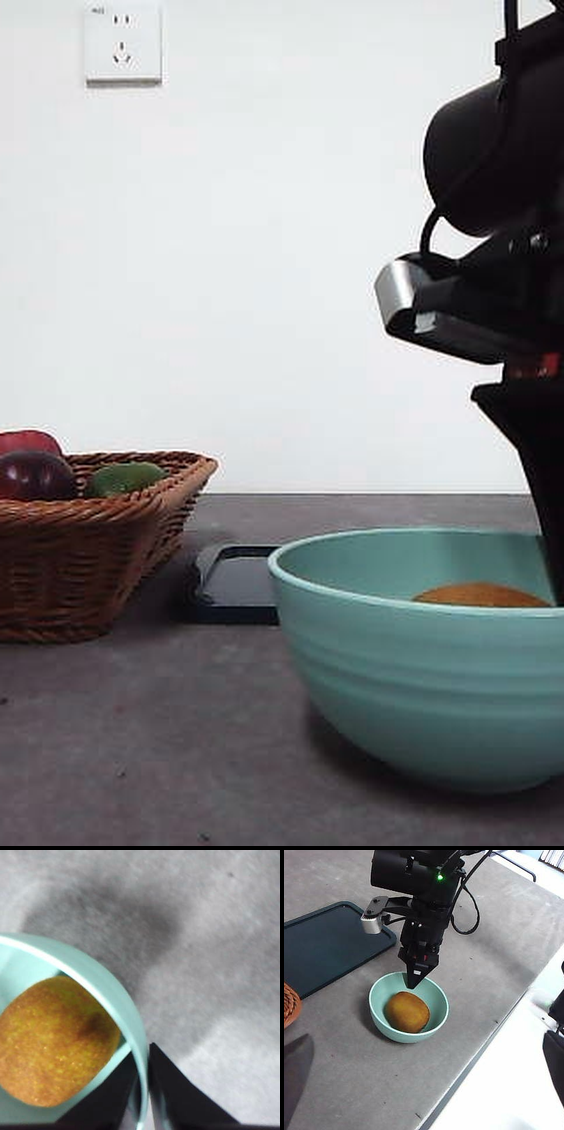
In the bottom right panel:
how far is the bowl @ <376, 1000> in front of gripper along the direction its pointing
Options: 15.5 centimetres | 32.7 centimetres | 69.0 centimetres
32.7 centimetres

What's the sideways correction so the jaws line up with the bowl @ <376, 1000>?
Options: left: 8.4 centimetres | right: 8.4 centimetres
left: 8.4 centimetres

